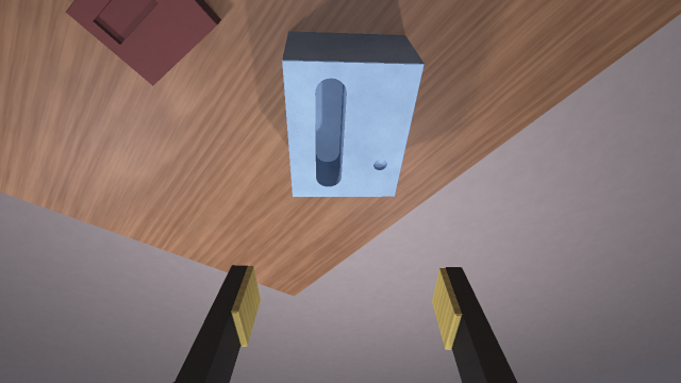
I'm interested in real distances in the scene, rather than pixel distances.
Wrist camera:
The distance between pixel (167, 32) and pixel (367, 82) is 17.1 cm.
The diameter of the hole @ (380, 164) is 1.3 cm.
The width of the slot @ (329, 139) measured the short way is 2.5 cm.
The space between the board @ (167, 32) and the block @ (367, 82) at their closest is 5.7 cm.
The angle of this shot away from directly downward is 43°.
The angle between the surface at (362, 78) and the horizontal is 0°.
